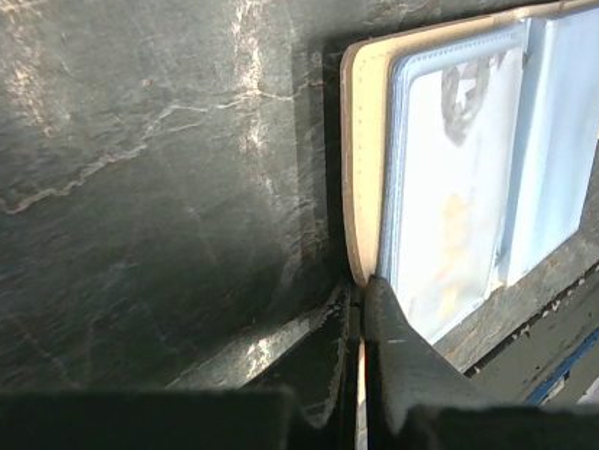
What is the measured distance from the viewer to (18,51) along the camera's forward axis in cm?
8.3

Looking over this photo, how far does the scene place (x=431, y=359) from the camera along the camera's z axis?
3.61 inches

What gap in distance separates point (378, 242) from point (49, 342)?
0.076 metres

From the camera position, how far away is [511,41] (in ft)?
0.495

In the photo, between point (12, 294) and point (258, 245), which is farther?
point (258, 245)

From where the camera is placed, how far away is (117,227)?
0.335ft

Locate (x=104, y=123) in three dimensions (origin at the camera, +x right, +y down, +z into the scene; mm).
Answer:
(-31, -16, 94)

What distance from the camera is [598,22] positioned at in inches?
7.15

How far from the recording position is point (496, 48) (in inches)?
5.76

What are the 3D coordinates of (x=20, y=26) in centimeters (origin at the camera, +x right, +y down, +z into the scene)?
(-3.8, -2.7, 8.2)

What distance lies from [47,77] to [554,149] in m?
0.165

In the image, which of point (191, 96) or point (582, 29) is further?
point (582, 29)

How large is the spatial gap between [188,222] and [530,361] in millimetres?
230

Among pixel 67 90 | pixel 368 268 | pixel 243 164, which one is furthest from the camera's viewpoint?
pixel 368 268

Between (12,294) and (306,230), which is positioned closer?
(12,294)

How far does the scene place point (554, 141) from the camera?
0.620 ft

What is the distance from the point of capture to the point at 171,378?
122 millimetres

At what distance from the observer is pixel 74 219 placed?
9.6 cm

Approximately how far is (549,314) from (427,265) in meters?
0.155

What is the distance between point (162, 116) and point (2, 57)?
0.025m

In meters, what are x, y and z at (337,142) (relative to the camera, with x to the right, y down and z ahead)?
(0.009, -0.019, 0.131)

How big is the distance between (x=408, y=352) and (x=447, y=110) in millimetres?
70

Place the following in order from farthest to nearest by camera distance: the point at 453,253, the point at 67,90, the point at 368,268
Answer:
the point at 453,253 → the point at 368,268 → the point at 67,90
